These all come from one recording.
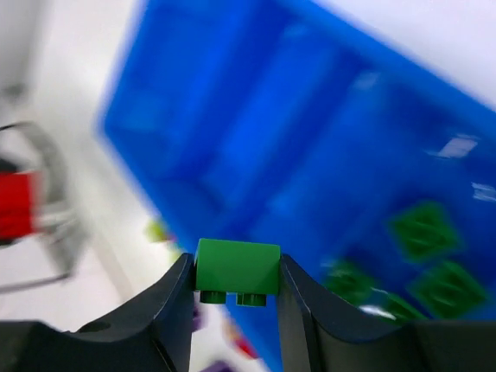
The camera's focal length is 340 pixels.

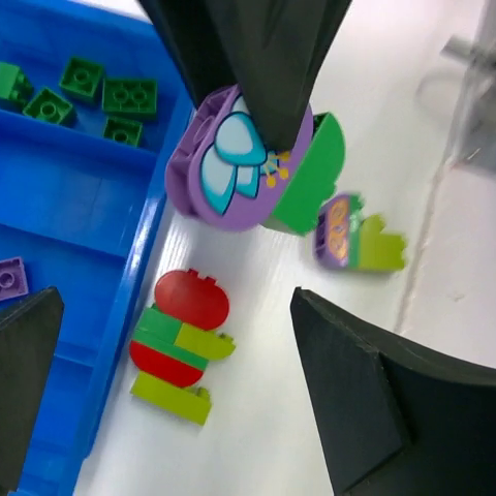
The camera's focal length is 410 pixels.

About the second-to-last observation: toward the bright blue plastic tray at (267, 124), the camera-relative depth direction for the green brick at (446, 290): farther
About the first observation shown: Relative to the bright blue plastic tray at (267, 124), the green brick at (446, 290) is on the right in the image.
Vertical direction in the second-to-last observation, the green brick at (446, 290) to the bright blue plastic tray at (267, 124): up.
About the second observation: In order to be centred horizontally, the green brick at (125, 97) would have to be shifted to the right.
